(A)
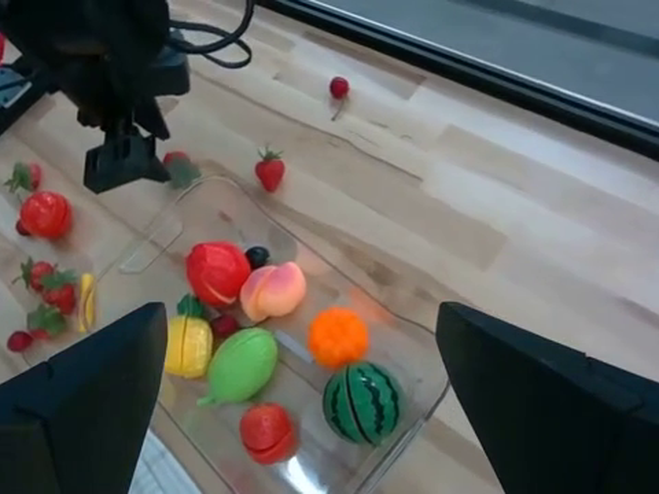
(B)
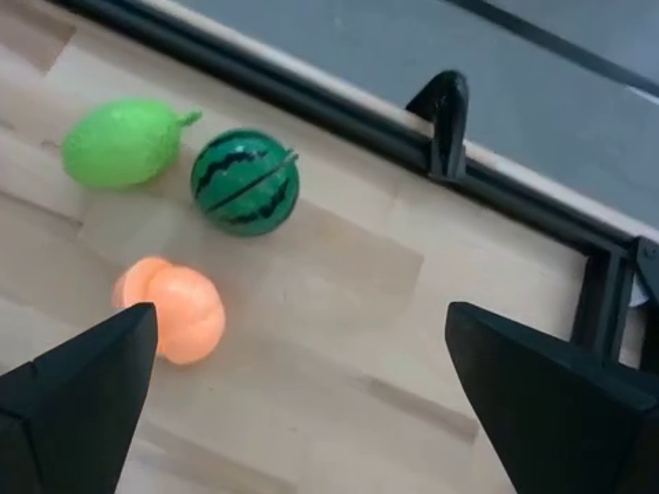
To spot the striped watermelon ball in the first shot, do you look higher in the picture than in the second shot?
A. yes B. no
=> B
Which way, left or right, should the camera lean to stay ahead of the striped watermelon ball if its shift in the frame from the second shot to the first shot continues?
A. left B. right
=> B
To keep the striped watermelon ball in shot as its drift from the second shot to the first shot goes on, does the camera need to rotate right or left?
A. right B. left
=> A
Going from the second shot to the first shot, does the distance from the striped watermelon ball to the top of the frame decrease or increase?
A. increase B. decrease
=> A
